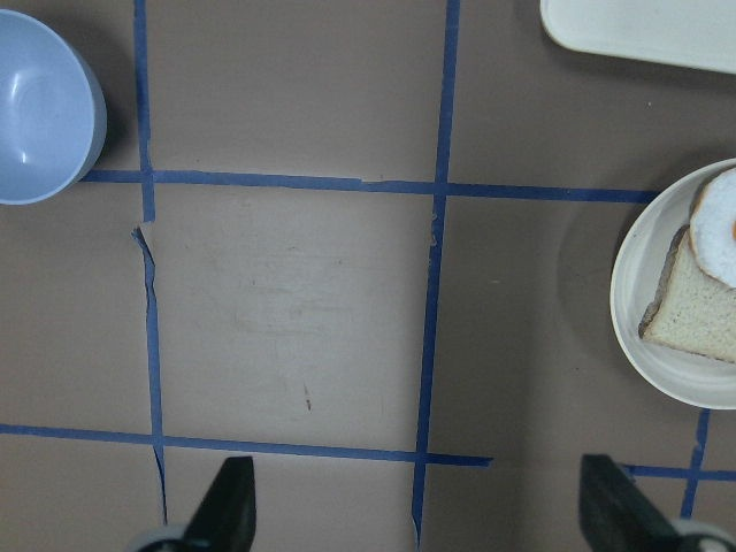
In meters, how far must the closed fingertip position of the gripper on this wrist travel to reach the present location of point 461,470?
0.348

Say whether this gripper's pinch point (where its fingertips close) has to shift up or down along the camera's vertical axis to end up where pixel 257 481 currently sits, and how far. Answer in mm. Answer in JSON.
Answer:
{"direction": "down", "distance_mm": 130}

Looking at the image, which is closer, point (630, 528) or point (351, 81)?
point (630, 528)

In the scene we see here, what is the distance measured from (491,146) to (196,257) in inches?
10.22

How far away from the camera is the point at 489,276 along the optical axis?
44.3cm

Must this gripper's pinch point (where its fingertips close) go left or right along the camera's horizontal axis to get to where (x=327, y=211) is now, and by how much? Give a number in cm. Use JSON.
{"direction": "left", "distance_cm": 4.8}

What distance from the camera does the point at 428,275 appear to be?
0.445 m

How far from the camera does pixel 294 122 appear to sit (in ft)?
1.393

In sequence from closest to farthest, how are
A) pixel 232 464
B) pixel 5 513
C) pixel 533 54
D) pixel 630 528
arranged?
pixel 630 528, pixel 232 464, pixel 533 54, pixel 5 513

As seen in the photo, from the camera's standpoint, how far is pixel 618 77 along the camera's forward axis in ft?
1.329

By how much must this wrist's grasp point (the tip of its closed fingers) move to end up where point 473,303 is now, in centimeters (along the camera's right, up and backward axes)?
(7.3, 3.7, -28.8)

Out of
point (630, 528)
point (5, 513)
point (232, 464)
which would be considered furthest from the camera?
point (5, 513)

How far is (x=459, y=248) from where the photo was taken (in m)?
0.439

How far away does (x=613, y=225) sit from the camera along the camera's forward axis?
1.409 ft

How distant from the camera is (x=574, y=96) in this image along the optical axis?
16.13 inches

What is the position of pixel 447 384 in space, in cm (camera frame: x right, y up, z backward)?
(6.7, -9.3, -46.5)

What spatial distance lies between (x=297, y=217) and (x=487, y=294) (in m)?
0.170

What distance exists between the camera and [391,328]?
0.456m

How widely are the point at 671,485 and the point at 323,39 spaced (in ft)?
1.581

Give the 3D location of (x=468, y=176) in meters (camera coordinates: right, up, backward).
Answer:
(0.078, 0.081, -0.427)

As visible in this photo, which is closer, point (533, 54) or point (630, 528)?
point (630, 528)

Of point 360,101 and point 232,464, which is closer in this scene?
point 232,464

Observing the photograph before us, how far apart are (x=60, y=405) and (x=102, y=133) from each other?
252 millimetres

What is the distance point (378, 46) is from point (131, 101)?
202 millimetres

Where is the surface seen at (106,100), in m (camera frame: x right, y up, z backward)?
(-0.213, 0.143, -0.428)

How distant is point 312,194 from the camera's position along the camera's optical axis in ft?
1.431

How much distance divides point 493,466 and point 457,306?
15.2 centimetres
